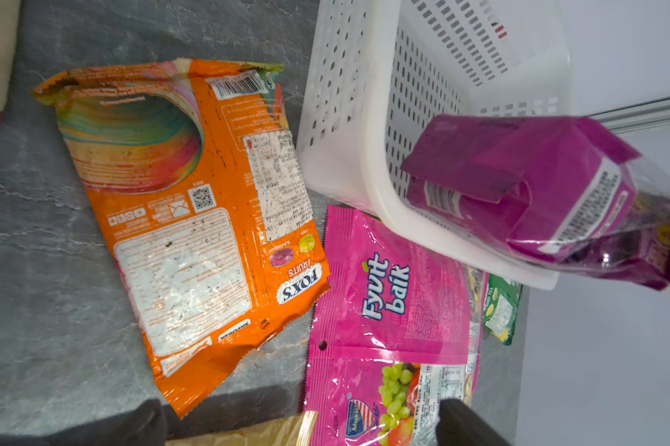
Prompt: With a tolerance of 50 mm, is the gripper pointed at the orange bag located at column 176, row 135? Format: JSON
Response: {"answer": false}

